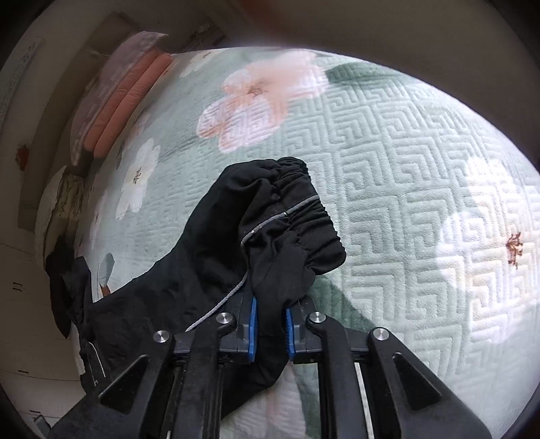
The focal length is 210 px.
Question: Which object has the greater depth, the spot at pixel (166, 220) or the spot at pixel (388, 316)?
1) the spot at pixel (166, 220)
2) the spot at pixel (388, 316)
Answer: 1

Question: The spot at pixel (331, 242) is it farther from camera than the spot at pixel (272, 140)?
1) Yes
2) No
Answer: 2

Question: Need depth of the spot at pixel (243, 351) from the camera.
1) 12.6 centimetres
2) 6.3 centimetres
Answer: 2

